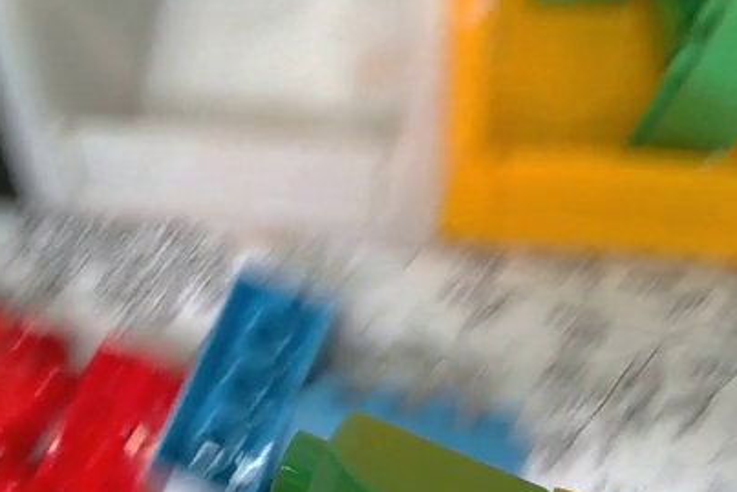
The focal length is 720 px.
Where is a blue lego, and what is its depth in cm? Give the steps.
Location: (227, 430)
Opposite edges: (208, 480), (286, 289)
Size in pixels = √((286 − 208)² + (480 − 289)²) = 206 px
Real size ≈ 5.8 cm
Distance from the camera = focal length × real size / size in pixels = 720 × 5.8 / 206 = 20.3 cm
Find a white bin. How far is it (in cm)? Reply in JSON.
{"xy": [202, 19], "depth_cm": 25.8}
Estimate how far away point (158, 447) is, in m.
0.200
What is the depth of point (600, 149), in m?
0.230
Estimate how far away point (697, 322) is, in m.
0.218
